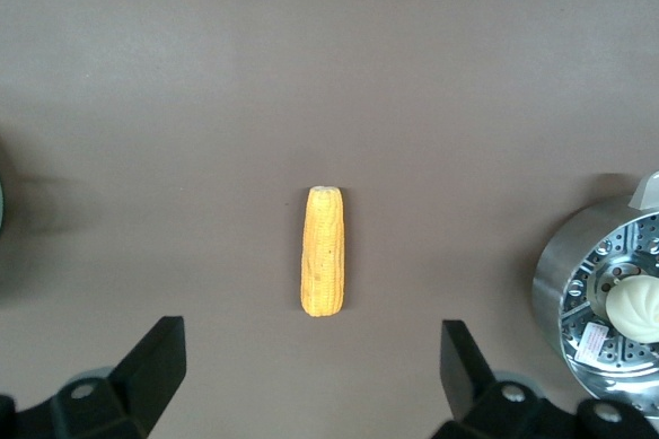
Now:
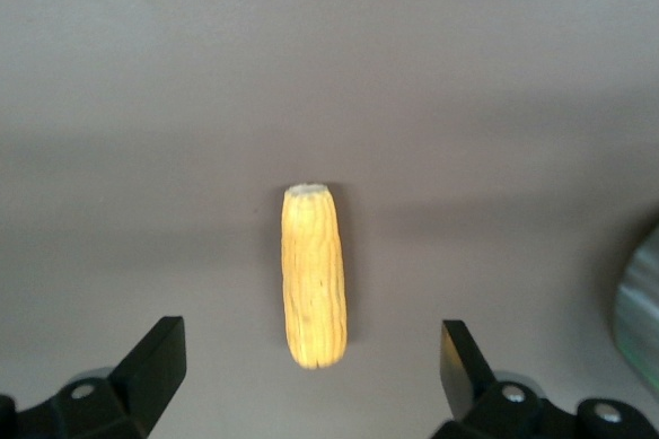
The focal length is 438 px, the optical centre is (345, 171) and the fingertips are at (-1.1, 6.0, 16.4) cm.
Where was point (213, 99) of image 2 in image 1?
[267, 127]
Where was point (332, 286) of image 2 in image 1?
[337, 254]
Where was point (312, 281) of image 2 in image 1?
[323, 249]
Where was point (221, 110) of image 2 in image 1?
[272, 134]
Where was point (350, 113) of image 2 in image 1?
[357, 141]
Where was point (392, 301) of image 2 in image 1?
[376, 277]
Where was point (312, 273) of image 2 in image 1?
[324, 243]
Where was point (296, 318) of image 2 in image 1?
[310, 277]
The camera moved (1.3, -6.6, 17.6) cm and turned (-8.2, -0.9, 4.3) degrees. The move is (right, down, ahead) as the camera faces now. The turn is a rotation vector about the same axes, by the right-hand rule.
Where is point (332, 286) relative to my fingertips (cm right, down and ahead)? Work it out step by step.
In image 1: (337, 254)
Lens distortion: small
Without the rotation = (337, 254) rotated by (8.2, 0.9, -4.3) degrees = (348, 191)
Shift in y = 191 - 286 = -95 px
Pixels from centre = 191 - 171 = 20 px
Depth = (focal length × move down - pixels from centre × move ahead) / shift = (438 × (-6.6) - 20 × 17.6) / (-95) = (-2890.8 - 352) / (-95) = -3242.8 / (-95) = 34.1 cm
Right of the camera = (x - centre x) × depth / focal length = (332 - 345) × 34.1 / 438 = -1.0 cm
Down from the camera = (y - centre y) × depth / focal length = (286 - 171) × 34.1 / 438 = 9.0 cm
Offset = (right, down, depth) - fingertips = (-1.0, 9.0, 34.1) - (-1.1, 6.0, 16.4) = (0.1, 3.0, 17.7) cm
Between the fingers? no
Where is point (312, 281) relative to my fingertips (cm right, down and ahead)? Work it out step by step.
In image 1: (323, 249)
Lens distortion: small
Without the rotation = (323, 249) rotated by (8.2, 0.9, -4.3) degrees = (334, 187)
Shift in y = 187 - 281 = -94 px
Pixels from centre = 187 - 171 = 16 px
Depth = (focal length × move down - pixels from centre × move ahead) / shift = (438 × (-6.6) - 16 × 17.6) / (-94) = (-2890.8 - 281.6) / (-94) = -3172.4 / (-94) = 33.7 cm
Right of the camera = (x - centre x) × depth / focal length = (312 - 345) × 33.7 / 438 = -2.5 cm
Down from the camera = (y - centre y) × depth / focal length = (281 - 171) × 33.7 / 438 = 8.5 cm
Offset = (right, down, depth) - fingertips = (-2.5, 8.5, 33.7) - (-1.1, 6.0, 16.4) = (-1.4, 2.5, 17.3) cm
Between the fingers? no
